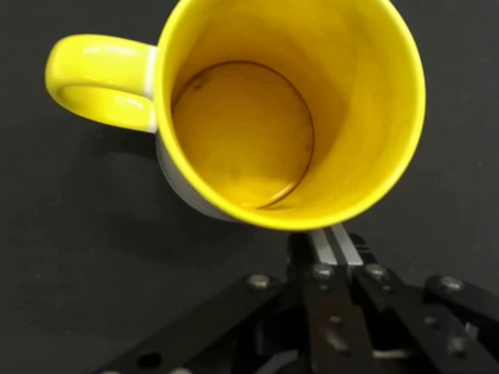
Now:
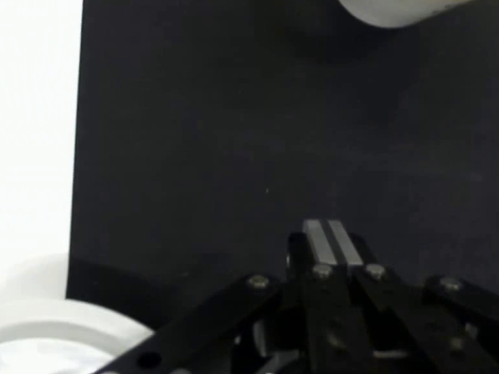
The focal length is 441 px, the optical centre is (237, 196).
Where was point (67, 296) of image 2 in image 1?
out of view
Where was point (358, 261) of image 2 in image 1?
on the gripper
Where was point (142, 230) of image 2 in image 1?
out of view
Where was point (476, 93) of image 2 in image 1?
hidden
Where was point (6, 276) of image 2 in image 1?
out of view
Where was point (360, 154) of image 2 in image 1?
hidden
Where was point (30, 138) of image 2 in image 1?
out of view
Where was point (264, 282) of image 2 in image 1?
on the gripper
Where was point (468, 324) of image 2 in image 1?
on the gripper
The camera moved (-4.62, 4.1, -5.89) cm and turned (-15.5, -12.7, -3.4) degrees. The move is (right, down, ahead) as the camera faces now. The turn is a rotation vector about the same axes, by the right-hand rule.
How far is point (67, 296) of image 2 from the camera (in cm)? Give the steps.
Match in image 1: out of view, so can't triangulate
Depth by eye ~ 32.1 cm
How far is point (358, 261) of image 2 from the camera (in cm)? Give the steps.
Match in image 1: it moves with the camera, so can't triangulate
Depth by eye ~ 13.2 cm
